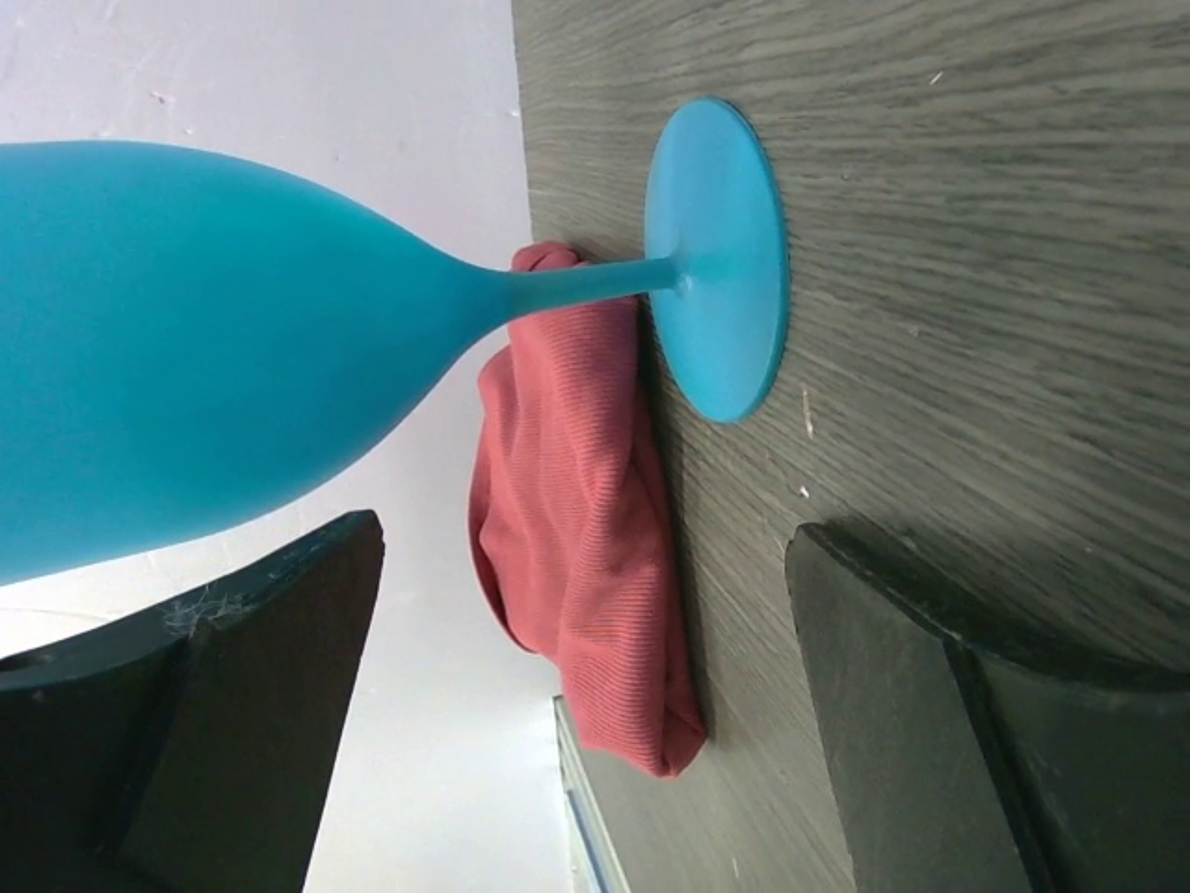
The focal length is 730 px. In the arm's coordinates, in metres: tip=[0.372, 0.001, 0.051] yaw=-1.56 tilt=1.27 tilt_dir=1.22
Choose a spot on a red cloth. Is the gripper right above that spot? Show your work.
Red cloth: at (588, 557)
Where the gripper would land: (778, 495)
Error right in the image ≈ -0.051 m
Error up in the image ≈ -0.049 m
Image right, in the arm's axes = (cos(yaw), sin(yaw)) = (cos(-1.56), sin(-1.56)) = (0.011, -1.000)
Image up, in the arm's axes = (-sin(yaw), cos(yaw)) = (1.000, 0.011)
Move = error right * image right + error up * image up = -0.051 * (0.011, -1.000) + (-0.049) * (1.000, 0.011) = (-0.050, 0.050) m
Goal = tip + move = (0.372, 0.001) + (-0.050, 0.050) = (0.322, 0.051) m
Distance to move = sqrt((-0.050)^2 + 0.050^2) = 0.071 m
Lined up (within 0.02 m)? 0.071 >= 0.02, so no
